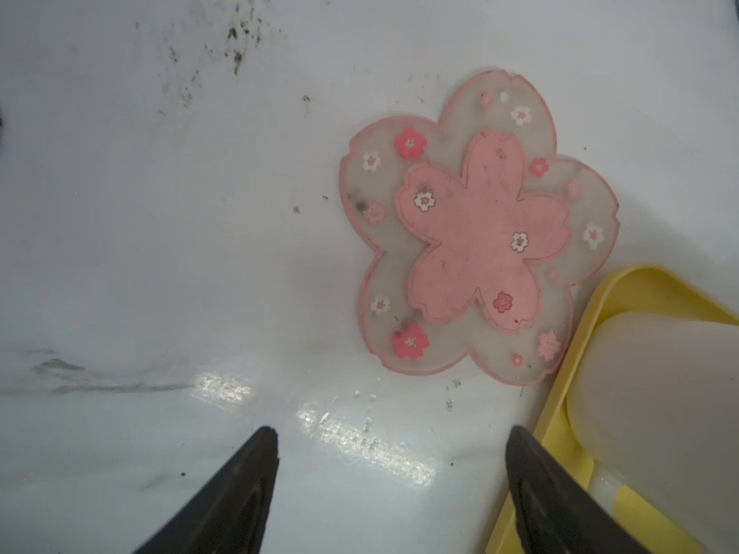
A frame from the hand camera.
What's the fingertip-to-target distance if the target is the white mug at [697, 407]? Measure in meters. 0.112 m.
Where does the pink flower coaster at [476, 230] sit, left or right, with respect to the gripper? Right.
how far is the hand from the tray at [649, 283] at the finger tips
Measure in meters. 0.172 m.
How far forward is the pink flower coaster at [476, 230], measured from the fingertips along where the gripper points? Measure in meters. 0.093 m.
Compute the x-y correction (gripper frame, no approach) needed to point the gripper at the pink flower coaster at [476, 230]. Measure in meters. 0.046 m right, 0.032 m up.
